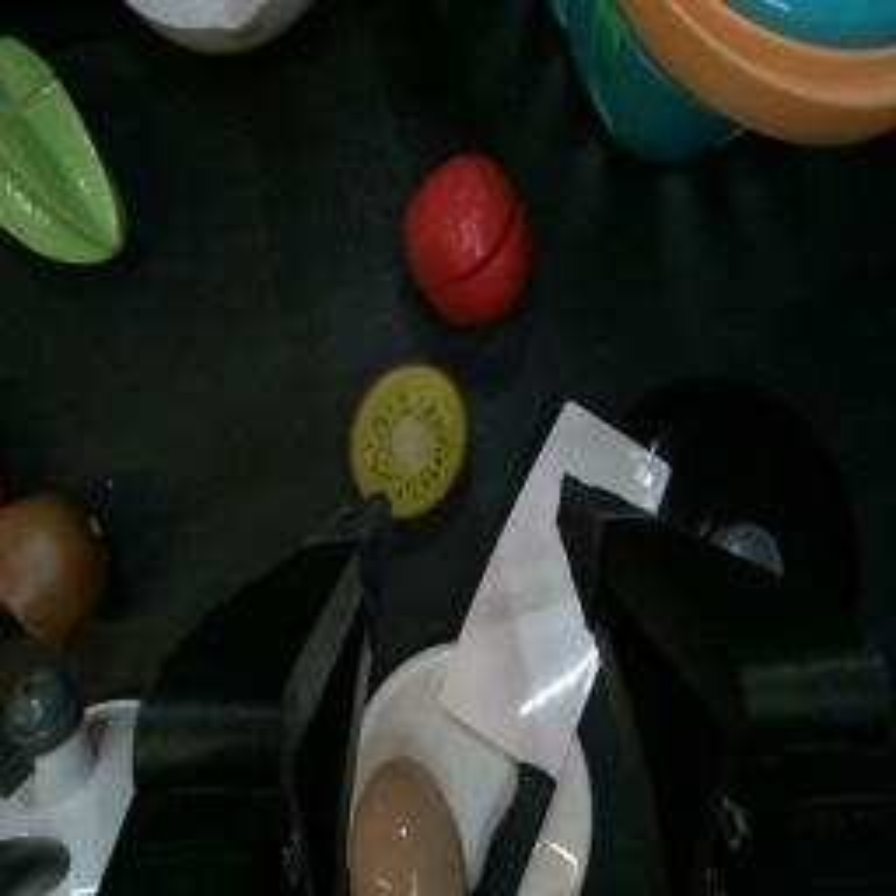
Q1. Let's figure out how wide the red tomato at <467, 232> is. (in centimetres) A rough figure will do. Write numbers in words.
A1. six centimetres

Q2. Along the viewing direction, how far away is the red tomato at <467, 232> (centimetres)? A rough figure will do. Write numbers in words.
A2. twenty-four centimetres

Q3. How far is the green starfruit slice at <64, 159> from me, looking through this camera (centimetres)? A rough figure will do. Write numbers in words.
A3. twenty-five centimetres

Q4. Guess how far the brown egg at <407, 841> is from the lens. (in centimetres) A rough figure will do. Write numbers in words.
A4. twenty-one centimetres

